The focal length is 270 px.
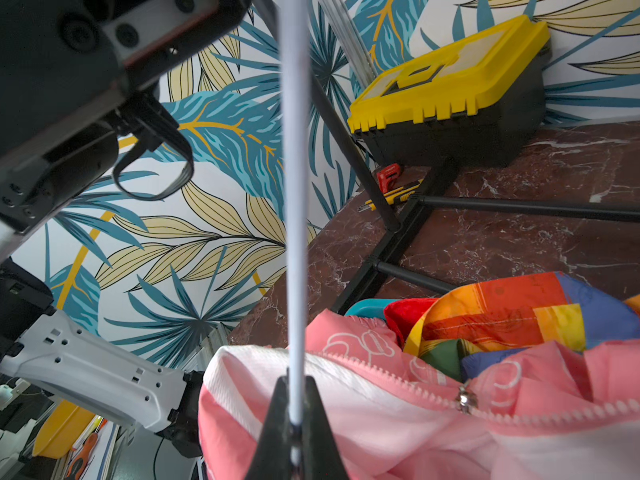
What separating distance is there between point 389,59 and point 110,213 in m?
0.745

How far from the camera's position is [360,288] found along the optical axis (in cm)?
48.5

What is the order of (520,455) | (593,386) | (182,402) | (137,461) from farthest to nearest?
(137,461) → (182,402) → (593,386) → (520,455)

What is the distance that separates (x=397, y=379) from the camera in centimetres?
15.4

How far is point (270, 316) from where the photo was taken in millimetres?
619

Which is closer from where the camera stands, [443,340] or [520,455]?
[520,455]

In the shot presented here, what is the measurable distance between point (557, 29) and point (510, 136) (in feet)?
0.528

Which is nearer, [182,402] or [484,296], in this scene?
[484,296]

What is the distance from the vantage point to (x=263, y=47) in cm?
61.8

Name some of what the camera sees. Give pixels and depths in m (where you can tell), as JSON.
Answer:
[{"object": "yellow utility knife", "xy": [395, 195], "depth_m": 0.606}, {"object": "white hanger", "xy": [293, 208]}]

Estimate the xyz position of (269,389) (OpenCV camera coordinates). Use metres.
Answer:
(-0.033, 0.088, 0.170)

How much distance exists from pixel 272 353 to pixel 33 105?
0.151m

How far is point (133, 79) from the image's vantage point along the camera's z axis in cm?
7.7

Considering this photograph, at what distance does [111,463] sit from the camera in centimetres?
57.5

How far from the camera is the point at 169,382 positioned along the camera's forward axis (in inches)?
13.54

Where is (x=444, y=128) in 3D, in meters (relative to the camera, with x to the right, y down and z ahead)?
(0.228, -0.194, 0.525)

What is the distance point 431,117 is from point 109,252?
2.308ft

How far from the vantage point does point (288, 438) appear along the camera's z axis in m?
0.068
